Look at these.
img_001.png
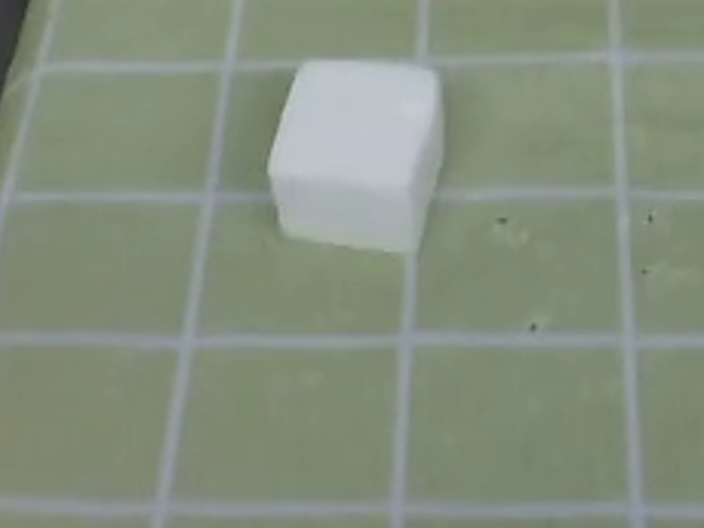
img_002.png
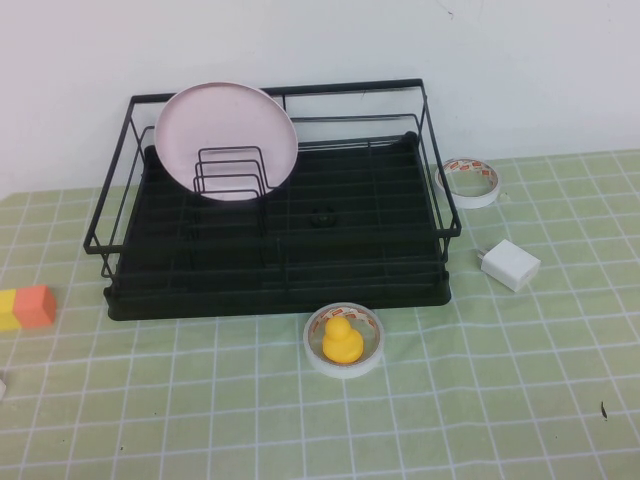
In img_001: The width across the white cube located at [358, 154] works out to 4.0 cm.
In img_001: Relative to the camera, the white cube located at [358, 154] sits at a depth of 41.8 cm.
